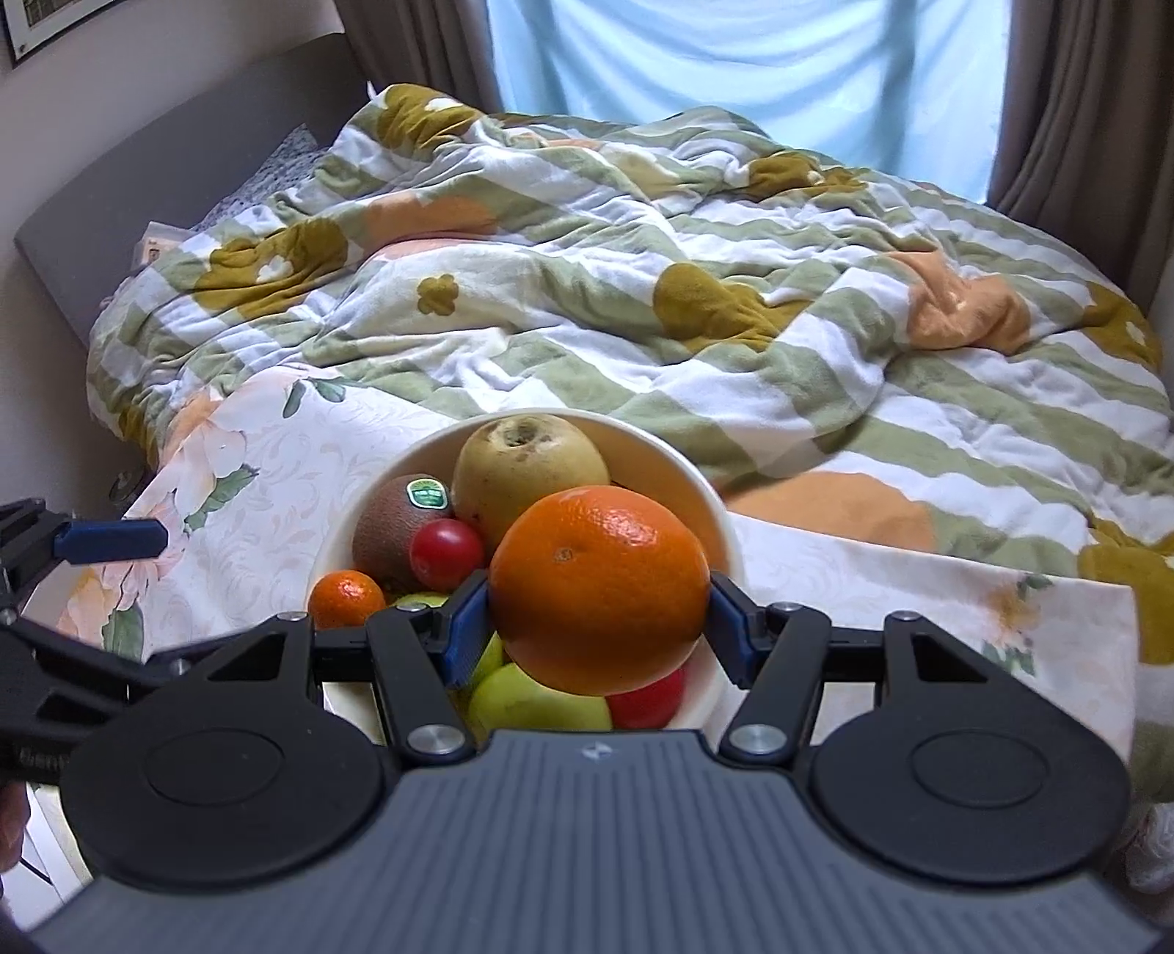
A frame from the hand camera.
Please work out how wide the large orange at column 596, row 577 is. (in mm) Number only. 50
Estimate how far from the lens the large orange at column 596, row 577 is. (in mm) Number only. 113
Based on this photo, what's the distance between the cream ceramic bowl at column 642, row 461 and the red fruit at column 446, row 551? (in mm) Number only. 104
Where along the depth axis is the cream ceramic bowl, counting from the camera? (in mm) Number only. 264
